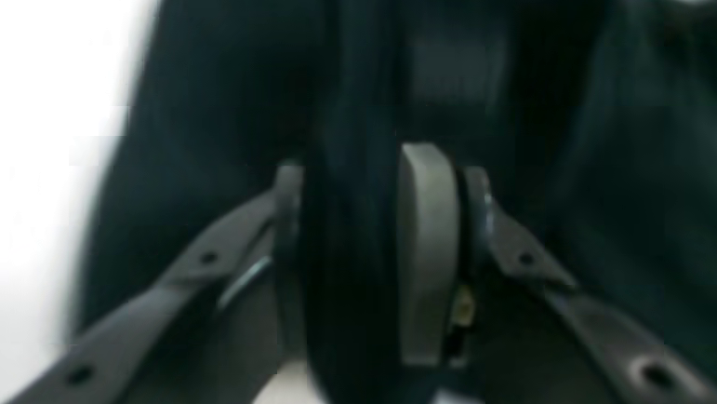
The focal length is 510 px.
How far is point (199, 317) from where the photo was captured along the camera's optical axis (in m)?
0.073

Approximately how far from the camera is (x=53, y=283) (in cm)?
16.4

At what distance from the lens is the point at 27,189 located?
173 mm

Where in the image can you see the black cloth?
(422, 101)

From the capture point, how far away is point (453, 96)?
0.174 meters

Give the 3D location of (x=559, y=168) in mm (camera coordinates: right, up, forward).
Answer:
(70, 12, 173)

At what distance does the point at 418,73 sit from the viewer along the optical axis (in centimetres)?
17.3

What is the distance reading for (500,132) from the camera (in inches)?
6.87

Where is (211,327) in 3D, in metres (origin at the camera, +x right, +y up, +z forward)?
(-0.021, -0.018, 0.074)

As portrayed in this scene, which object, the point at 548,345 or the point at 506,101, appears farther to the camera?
the point at 506,101

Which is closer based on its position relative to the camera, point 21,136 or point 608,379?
point 608,379

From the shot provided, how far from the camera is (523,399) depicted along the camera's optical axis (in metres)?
0.078

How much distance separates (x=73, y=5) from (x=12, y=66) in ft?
0.101

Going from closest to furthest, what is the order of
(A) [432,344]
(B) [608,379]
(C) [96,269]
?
1. (B) [608,379]
2. (A) [432,344]
3. (C) [96,269]

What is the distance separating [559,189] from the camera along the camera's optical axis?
0.172 meters

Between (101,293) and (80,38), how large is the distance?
95mm

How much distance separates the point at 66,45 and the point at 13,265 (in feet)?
0.262
